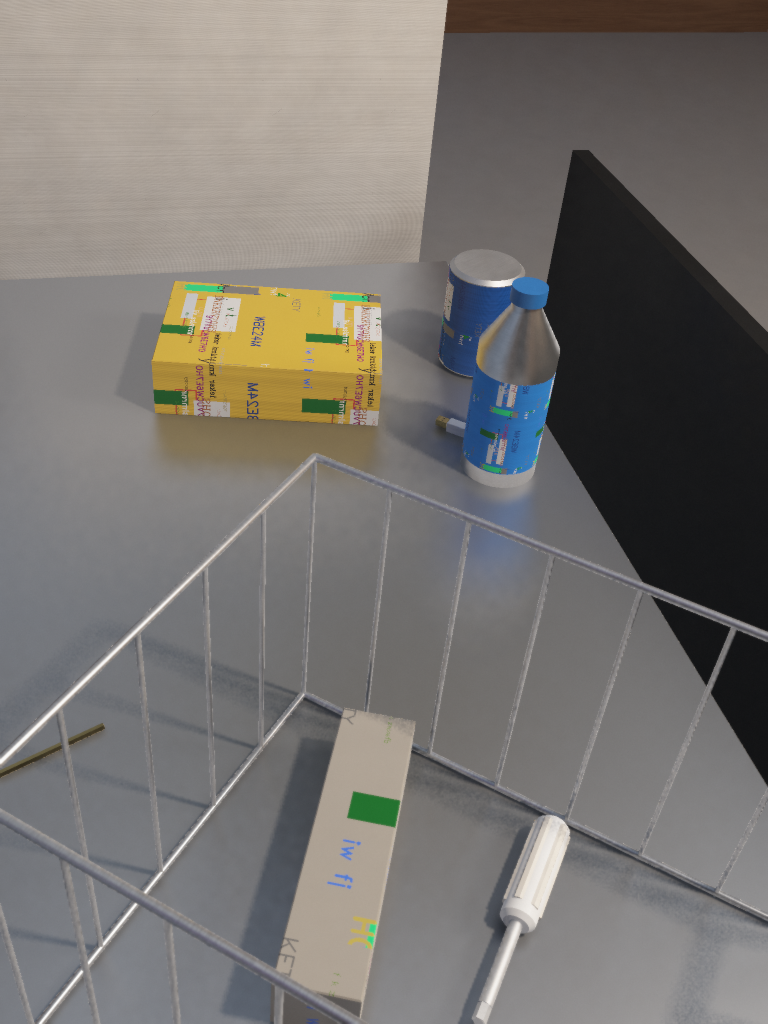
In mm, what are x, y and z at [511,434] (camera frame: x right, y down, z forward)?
(109, -66, 908)

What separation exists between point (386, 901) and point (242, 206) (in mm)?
932

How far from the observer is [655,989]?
23.74 inches

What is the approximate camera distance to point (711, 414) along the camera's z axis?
1.003 m

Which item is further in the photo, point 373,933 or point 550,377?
point 550,377

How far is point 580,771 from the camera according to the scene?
647mm

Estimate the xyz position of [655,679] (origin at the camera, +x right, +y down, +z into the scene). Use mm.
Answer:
(200, 124, 785)

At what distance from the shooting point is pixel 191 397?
0.979 meters

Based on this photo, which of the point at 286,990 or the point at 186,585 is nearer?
the point at 286,990

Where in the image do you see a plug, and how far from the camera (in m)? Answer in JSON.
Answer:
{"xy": [451, 425], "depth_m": 0.997}

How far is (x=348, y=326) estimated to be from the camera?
1.026m

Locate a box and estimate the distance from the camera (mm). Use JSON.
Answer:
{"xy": [269, 354], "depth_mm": 976}

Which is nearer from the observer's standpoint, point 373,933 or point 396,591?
point 373,933

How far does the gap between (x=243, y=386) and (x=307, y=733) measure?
37.3 centimetres

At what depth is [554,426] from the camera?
53.73 inches

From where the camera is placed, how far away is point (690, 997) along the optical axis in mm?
601

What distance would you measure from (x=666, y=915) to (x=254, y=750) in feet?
0.905

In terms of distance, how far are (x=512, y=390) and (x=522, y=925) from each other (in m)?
0.433

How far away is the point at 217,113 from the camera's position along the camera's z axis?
4.052 feet
